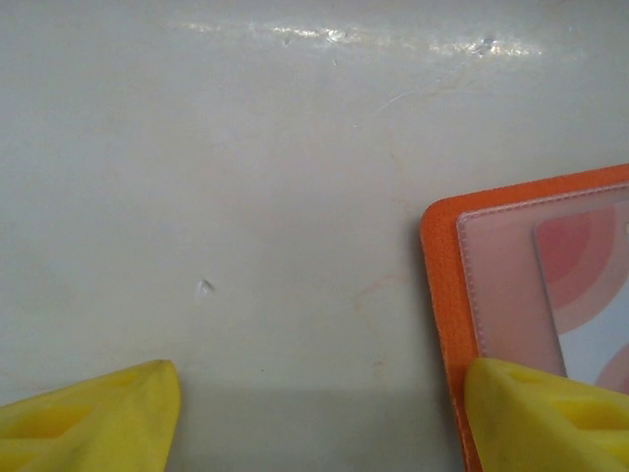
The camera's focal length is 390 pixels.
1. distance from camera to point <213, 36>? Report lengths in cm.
That's 10.1 centimeters.
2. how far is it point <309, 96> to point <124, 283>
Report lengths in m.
It comes to 0.068 meters.
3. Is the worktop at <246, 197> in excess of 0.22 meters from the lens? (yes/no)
No.
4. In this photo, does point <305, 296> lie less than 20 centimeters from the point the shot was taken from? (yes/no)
Yes.
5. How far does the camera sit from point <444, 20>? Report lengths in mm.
105 millimeters or so.
